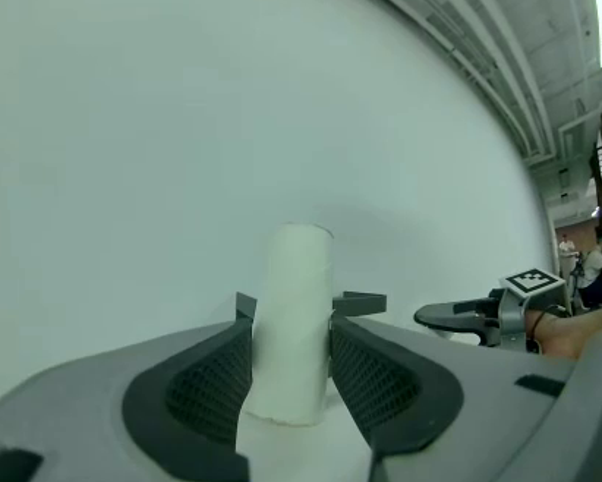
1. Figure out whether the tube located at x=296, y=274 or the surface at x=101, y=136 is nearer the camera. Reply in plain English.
Weighing the surface at x=101, y=136 against the tube located at x=296, y=274 for camera distance, the nearer is the tube located at x=296, y=274.
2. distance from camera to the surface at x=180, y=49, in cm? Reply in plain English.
The surface at x=180, y=49 has a depth from the camera of 26.6 centimetres.
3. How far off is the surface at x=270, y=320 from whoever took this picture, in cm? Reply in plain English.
In this image, the depth of the surface at x=270, y=320 is roughly 11.8 centimetres.
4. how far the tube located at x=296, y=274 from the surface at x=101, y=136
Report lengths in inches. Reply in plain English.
The 3D distance between the tube located at x=296, y=274 and the surface at x=101, y=136 comes to 12.2 inches.
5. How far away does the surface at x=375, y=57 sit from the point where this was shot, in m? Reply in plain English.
The z-distance from the camera to the surface at x=375, y=57 is 0.588 metres.
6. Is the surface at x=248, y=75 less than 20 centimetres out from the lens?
No
